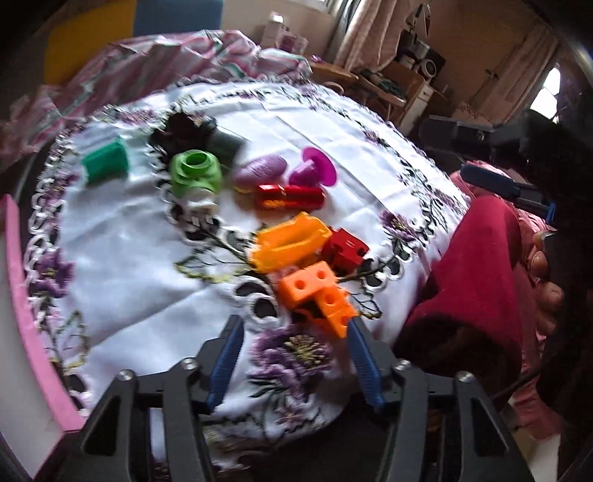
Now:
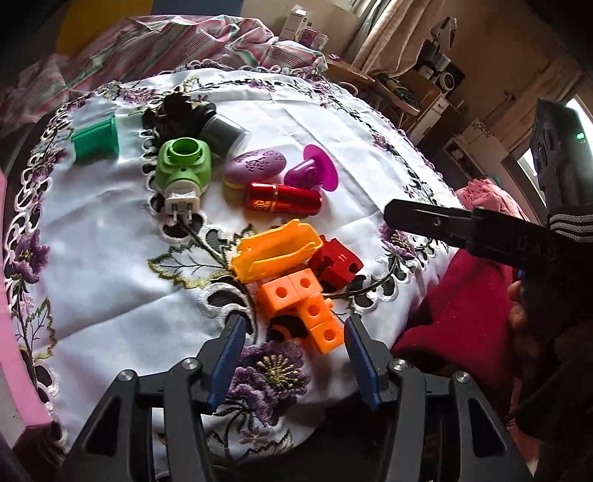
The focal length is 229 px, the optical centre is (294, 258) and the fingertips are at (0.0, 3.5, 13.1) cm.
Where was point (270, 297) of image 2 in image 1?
[290, 289]
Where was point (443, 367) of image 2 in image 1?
[455, 334]
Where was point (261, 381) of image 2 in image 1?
[290, 360]
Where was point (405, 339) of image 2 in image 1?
[416, 312]
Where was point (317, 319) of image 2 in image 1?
[334, 307]
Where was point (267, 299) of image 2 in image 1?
[288, 290]
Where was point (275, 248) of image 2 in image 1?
[290, 241]
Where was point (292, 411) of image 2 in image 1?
[321, 388]
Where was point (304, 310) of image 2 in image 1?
[322, 299]
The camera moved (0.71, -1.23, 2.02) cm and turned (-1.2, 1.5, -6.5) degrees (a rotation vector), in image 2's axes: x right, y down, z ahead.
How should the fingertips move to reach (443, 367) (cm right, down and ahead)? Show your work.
Same point in image 1: (455, 334)
Lens distortion: too large to triangulate
Depth ≈ 13.4 cm
Right of the camera ≈ 11.6 cm
Down from the camera ≈ 8.4 cm
Offset = (right, down, depth) - fingertips = (11.6, 8.4, 13.4) - (0.0, 3.5, 13.1) = (11.6, 4.9, 0.3) cm
Between the fingers? no
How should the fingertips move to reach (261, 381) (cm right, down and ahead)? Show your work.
Same point in image 1: (290, 360)
Lens distortion: too large to triangulate
Depth ≈ 13.7 cm
Right of the camera ≈ -2.2 cm
Down from the camera ≈ 8.3 cm
Offset = (right, down, depth) - fingertips = (-2.2, 8.3, 13.7) - (0.0, 3.5, 13.1) = (-2.2, 4.8, 0.6) cm
Between the fingers? no
